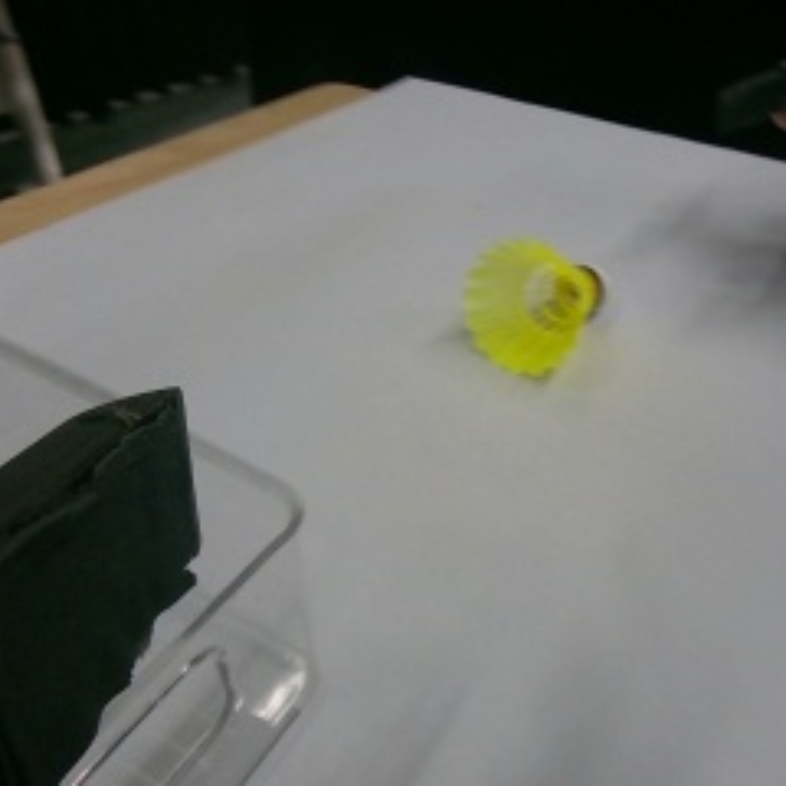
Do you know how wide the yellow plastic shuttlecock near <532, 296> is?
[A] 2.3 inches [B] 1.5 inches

A

